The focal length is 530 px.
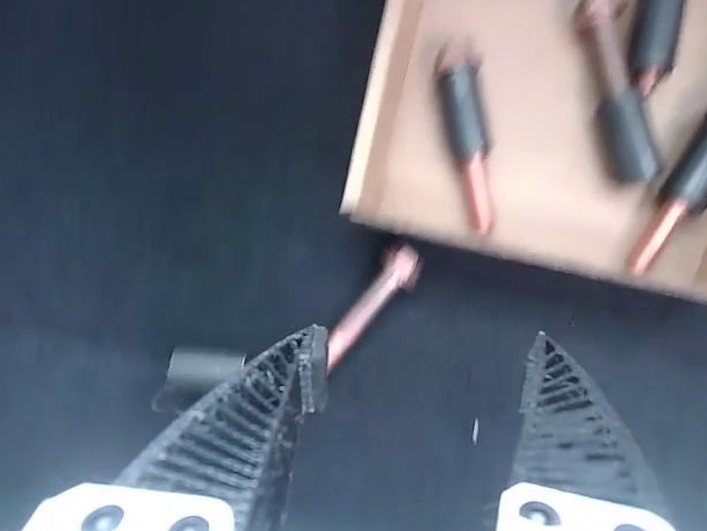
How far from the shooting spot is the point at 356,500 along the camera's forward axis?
0.799 feet

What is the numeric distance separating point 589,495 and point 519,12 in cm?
19.8

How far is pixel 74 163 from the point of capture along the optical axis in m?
0.248

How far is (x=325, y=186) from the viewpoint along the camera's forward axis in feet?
0.763

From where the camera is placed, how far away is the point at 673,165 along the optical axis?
209 mm

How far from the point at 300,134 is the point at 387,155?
4.1 cm

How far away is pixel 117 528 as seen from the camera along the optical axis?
0.070 m

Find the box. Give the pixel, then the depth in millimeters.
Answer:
(535, 191), 217 millimeters

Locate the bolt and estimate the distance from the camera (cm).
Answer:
(369, 300), 22.0 cm

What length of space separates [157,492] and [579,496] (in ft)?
0.204

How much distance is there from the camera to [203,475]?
3.28 inches

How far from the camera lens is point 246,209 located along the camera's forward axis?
0.778 feet

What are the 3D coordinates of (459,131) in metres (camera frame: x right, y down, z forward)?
(0.042, -0.053, 0.210)

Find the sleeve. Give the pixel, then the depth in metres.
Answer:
[200, 367], 0.225 metres

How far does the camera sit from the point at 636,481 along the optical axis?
0.273 ft

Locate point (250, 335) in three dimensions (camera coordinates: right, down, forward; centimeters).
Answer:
(-4.7, 3.2, 23.8)

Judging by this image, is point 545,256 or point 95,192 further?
point 95,192

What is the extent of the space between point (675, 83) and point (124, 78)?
0.773 feet

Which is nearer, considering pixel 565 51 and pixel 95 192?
pixel 565 51
